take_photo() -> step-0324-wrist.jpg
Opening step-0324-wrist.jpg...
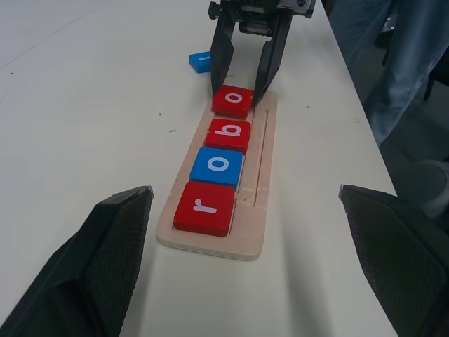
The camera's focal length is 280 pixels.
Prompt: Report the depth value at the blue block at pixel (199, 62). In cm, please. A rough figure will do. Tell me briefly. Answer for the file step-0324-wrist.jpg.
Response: 30 centimeters from the camera.

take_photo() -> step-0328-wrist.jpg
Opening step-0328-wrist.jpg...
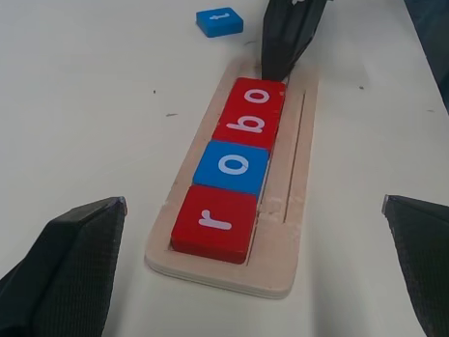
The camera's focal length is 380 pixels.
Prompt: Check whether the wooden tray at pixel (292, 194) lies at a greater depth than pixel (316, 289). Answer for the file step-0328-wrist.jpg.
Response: yes

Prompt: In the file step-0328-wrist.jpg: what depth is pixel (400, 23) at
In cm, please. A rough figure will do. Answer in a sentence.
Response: Its depth is about 33 centimeters.

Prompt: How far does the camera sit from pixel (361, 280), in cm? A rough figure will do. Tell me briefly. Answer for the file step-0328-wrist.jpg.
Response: 15 centimeters from the camera.

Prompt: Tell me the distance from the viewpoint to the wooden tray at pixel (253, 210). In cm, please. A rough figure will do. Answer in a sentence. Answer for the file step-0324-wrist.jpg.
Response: It's about 17 centimeters away.

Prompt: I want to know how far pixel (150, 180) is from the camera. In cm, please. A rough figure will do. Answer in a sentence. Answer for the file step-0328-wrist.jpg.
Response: It's roughly 19 centimeters from the lens.

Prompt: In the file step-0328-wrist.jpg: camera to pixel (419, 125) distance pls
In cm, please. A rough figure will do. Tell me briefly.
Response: 23 centimeters from the camera.

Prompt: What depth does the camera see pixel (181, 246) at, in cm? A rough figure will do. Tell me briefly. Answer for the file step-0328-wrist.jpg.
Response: Estimated at 15 centimeters.

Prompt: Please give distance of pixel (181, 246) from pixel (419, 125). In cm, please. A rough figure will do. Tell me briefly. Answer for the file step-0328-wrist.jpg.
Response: Somewhere around 16 centimeters.

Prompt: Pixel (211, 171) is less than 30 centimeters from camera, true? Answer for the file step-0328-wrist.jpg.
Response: yes

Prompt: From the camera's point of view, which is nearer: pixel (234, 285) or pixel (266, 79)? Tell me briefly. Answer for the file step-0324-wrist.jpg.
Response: Pixel (234, 285).

